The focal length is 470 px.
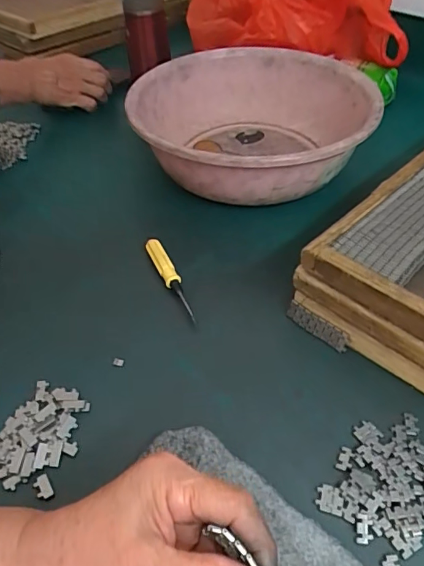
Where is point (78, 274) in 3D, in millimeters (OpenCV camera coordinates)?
(-145, -10, 517)

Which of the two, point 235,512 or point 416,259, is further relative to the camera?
point 416,259

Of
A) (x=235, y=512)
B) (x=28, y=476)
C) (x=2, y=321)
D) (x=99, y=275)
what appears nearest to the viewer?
(x=235, y=512)

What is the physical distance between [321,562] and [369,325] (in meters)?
0.171

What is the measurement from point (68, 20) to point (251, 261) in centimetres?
66.1

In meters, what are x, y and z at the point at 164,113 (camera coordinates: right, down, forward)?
(-0.067, -0.239, 0.666)

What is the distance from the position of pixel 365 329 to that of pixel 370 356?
0.108 ft

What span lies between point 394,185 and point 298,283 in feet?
0.454

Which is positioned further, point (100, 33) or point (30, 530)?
point (100, 33)

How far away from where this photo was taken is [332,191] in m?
0.588

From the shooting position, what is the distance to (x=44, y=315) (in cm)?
46.9

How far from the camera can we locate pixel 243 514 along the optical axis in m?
0.232

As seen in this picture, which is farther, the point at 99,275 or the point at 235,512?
the point at 99,275

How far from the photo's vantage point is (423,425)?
35.9cm

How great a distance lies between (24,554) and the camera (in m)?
0.229

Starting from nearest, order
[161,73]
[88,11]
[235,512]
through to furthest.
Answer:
[235,512] < [161,73] < [88,11]

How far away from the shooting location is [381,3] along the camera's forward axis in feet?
2.193

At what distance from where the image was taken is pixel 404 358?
36.9 centimetres

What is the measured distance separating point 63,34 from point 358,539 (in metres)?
0.938

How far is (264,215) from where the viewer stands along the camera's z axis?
1.821 feet

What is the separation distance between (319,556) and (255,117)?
563 millimetres

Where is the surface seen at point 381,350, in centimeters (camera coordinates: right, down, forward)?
(13.8, 5.5, 38.6)

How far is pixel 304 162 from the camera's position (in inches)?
19.05
